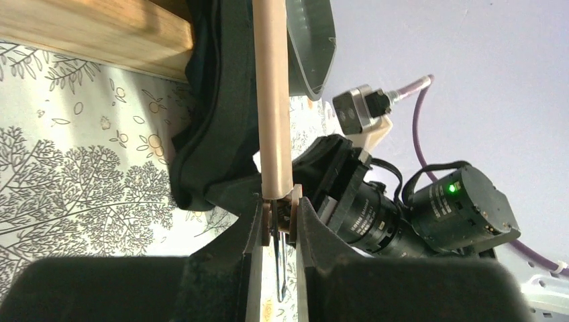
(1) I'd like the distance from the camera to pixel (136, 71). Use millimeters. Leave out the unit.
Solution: 186
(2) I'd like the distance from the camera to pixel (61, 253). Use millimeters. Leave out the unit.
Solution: 136
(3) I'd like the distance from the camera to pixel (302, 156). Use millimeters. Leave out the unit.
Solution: 255
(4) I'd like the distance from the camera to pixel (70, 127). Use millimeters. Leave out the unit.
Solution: 146
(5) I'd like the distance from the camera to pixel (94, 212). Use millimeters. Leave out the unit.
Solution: 153
